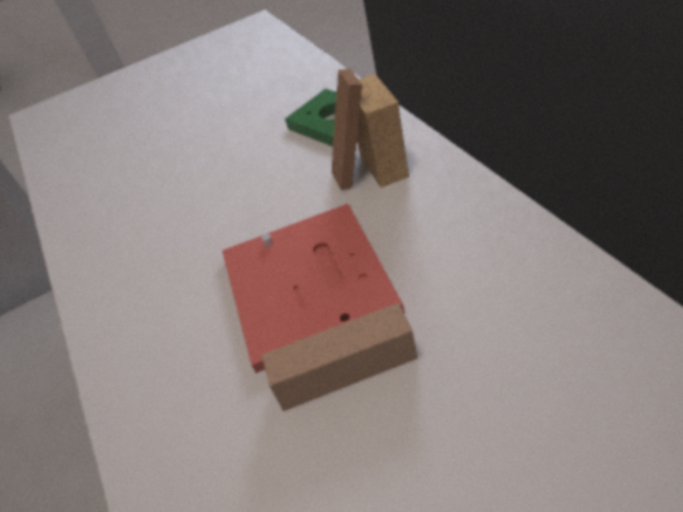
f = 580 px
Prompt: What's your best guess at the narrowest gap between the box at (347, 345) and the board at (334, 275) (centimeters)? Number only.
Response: 1.7

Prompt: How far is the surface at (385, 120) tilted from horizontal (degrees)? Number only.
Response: 90

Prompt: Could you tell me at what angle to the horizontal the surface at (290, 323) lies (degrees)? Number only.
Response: 0

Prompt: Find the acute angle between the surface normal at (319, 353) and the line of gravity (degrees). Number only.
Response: 0

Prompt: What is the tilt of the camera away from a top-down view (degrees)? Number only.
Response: 45

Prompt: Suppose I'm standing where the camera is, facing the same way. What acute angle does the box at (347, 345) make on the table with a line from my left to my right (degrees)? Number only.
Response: 17

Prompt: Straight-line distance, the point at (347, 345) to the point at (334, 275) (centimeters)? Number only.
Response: 12.9

